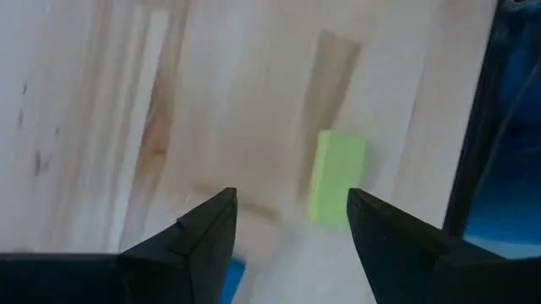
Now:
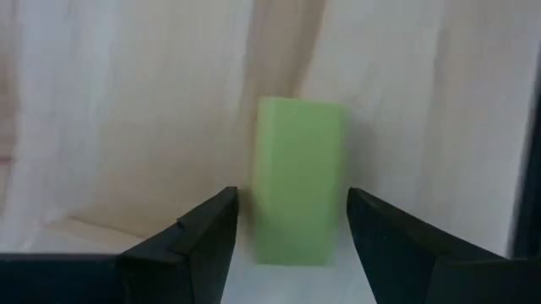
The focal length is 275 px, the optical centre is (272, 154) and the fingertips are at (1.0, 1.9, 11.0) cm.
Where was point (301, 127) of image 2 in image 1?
[341, 150]
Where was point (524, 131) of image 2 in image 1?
[458, 156]
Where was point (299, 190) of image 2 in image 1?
[338, 184]
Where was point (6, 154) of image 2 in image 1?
[163, 147]
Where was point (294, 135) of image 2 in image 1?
[337, 154]
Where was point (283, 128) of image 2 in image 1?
[332, 150]
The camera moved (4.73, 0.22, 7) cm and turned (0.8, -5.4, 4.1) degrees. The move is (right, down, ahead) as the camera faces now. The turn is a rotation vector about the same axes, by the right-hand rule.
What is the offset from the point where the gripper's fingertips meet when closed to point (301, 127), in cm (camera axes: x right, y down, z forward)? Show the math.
Match in image 1: (341, 150)
Lens distortion: small
Corrected for the turn = (341, 150) rotated by (-0.8, 5.4, -4.1) degrees = (369, 148)
Shift in x = 369 − 301 = 68 px
Pixels from centre = 369 − 272 = 97 px
Depth = (focal length × move right − pixels from centre × move ahead) ÷ shift = (275 × 4.73 − 97 × 7) ÷ 68 = (1300.75 − 679) ÷ 68 = 621.75 ÷ 68 = 9.1 cm
Right of the camera = (x − centre x) × depth ÷ focal length = (301 − 272) × 9.1 ÷ 275 = 1.0 cm
Down from the camera = (y − centre y) × depth ÷ focal length = (127 − 154) × 9.1 ÷ 275 = -0.9 cm
Offset = (right, down, depth) − fingertips = (1.0, -0.9, 9.1) − (1.0, 1.9, 11.0) = (0.0, -2.8, -1.9) cm
Would closing now pinch that exact spot? no
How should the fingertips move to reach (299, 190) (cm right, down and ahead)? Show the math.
Match in image 1: (338, 184)
Lens distortion: small
Corrected for the turn = (338, 184) rotated by (-0.8, 5.4, -4.1) degrees = (368, 183)
Shift in x = 368 − 299 = 69 px
Pixels from centre = 368 − 272 = 96 px
Depth = (focal length × move right − pixels from centre × move ahead) ÷ shift = (275 × 4.73 − 96 × 7) ÷ 69 = (1300.75 − 672) ÷ 69 = 628.75 ÷ 69 = 9.1 cm
Right of the camera = (x − centre x) × depth ÷ focal length = (299 − 272) × 9.1 ÷ 275 = 0.9 cm
Down from the camera = (y − centre y) × depth ÷ focal length = (190 − 154) × 9.1 ÷ 275 = 1.2 cm
Offset = (right, down, depth) − fingertips = (0.9, 1.2, 9.1) − (1.0, 1.9, 11.0) = (-0.1, -0.7, -1.9) cm
Would closing now pinch that exact spot? maybe
